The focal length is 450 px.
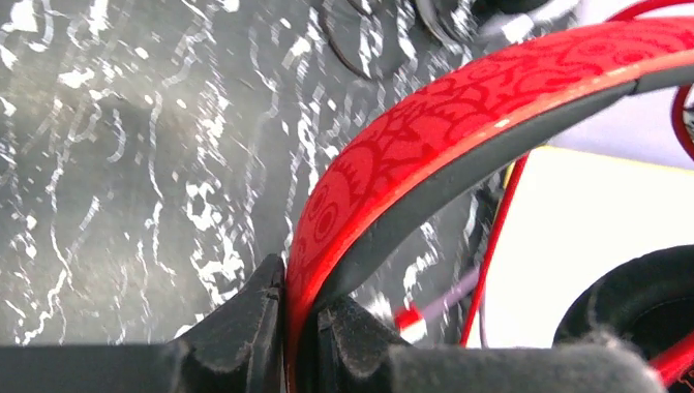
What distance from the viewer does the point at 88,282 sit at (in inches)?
13.25

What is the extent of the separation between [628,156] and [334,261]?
726mm

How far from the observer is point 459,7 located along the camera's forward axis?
55.5 centimetres

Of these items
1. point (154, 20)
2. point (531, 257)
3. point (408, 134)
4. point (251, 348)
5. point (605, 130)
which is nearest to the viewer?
point (251, 348)

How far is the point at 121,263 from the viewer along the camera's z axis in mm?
351

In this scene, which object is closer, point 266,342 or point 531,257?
point 266,342

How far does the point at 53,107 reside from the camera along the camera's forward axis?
307 mm

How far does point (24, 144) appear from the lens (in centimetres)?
29.8

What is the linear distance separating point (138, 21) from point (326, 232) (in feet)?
1.046

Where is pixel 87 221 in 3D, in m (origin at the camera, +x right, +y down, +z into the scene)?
(-0.204, 0.020, 0.331)

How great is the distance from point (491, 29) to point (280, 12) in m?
0.274

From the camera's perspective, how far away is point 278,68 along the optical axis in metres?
0.417

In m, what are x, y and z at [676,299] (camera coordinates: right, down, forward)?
(0.123, 0.039, 0.178)

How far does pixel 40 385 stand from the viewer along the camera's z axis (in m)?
0.029

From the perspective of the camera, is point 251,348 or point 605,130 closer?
point 251,348

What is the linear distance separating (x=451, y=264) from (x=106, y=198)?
1.460 feet

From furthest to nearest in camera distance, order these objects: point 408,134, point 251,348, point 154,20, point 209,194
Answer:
point 209,194, point 154,20, point 408,134, point 251,348

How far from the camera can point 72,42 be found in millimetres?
310

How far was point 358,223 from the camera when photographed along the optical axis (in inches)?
3.61

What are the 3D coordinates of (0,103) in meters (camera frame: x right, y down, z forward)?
(-0.239, -0.064, 0.286)

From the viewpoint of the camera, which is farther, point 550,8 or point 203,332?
point 550,8

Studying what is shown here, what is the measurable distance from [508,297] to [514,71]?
57.8cm

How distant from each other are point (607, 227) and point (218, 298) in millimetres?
488
